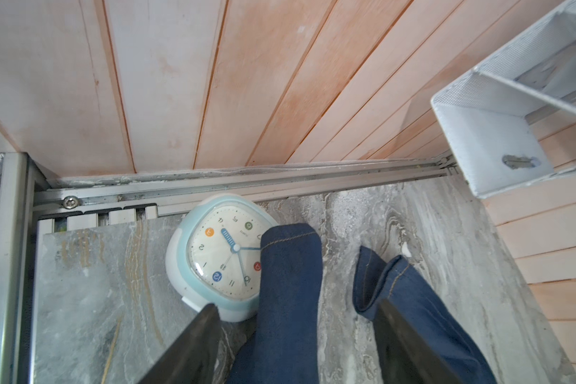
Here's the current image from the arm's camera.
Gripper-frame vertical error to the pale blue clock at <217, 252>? It's 65 mm down.
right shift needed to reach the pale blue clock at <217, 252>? no
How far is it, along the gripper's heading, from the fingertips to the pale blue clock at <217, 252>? About 103 mm, forward only.
